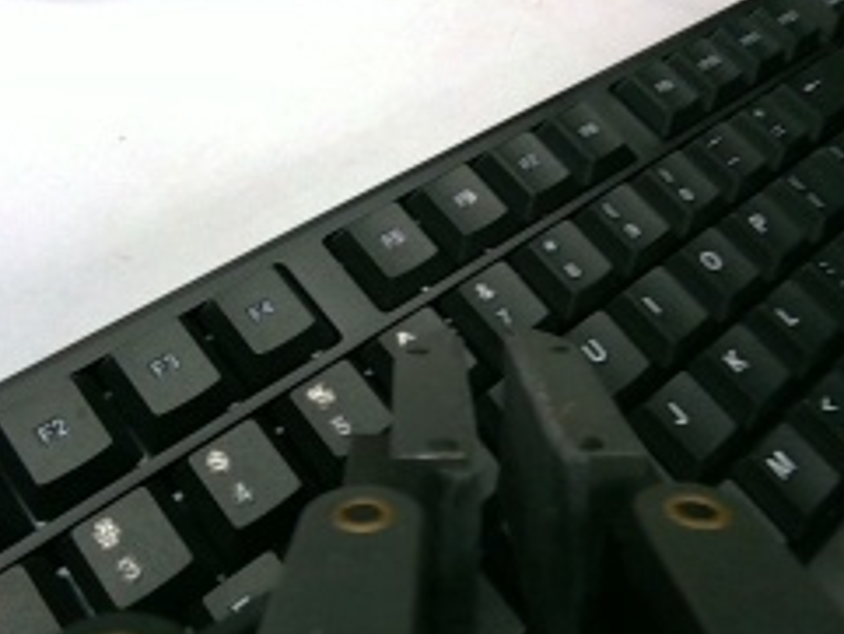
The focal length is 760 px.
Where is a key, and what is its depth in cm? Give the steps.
Pixel: (267, 331)
Edge pixels: (237, 286), (294, 366)
Size in pixels = √((294 - 237)² + (366 - 286)²) = 98 px
Real size ≈ 1.7 cm
Distance = focal length × real size / size in pixels = 760 × 1.7 / 98 = 13.2 cm
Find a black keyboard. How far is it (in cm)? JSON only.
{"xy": [821, 218], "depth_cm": 17.2}
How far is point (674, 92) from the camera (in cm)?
18.1
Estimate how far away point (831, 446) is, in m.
0.144
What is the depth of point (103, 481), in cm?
11.6
